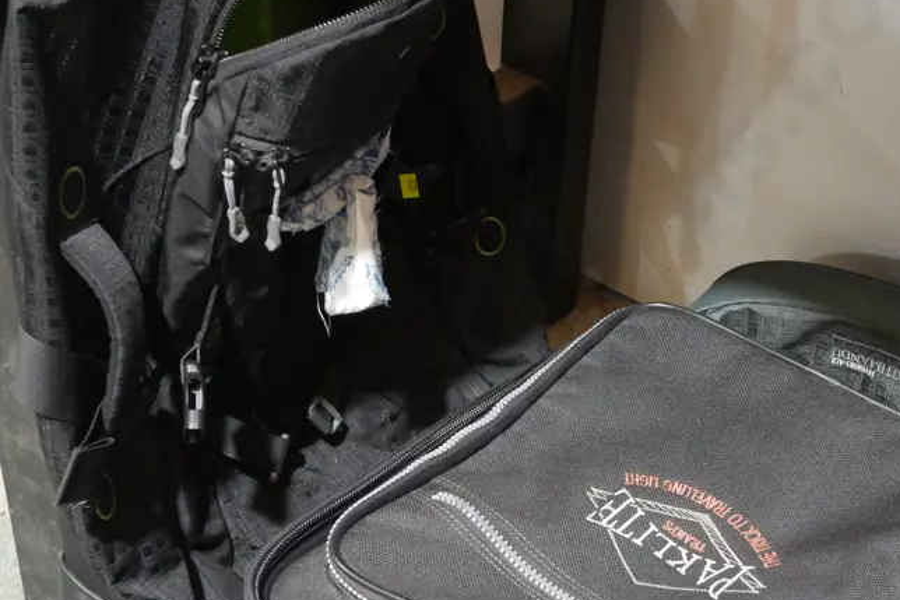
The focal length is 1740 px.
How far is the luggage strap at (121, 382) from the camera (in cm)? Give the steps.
Endpoints: (91, 224), (90, 502)
True size: about 20.4 cm
Apparent size = sqrt((91 - 90)^2 + (502 - 224)^2) = 278 px
Depth = focal length * true size / apparent size = 1740 * 20.4 / 278 = 127.7 cm
